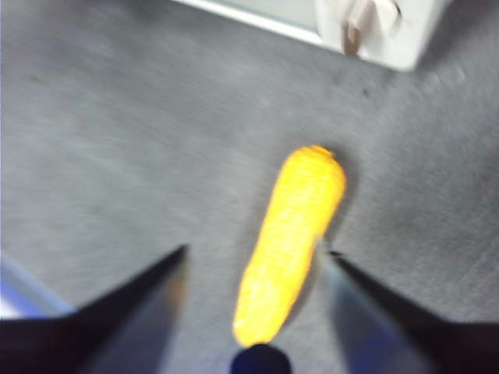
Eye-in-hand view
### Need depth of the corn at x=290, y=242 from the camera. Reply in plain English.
The range from the camera to the corn at x=290, y=242 is 22 centimetres.

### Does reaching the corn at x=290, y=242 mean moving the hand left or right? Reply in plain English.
From the hand's current position, the corn at x=290, y=242 is to the right.

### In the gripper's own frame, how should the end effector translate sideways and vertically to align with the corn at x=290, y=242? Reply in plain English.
Aligning the claw with the corn at x=290, y=242 in the gripper's frame takes 2 centimetres right and 4 centimetres down.

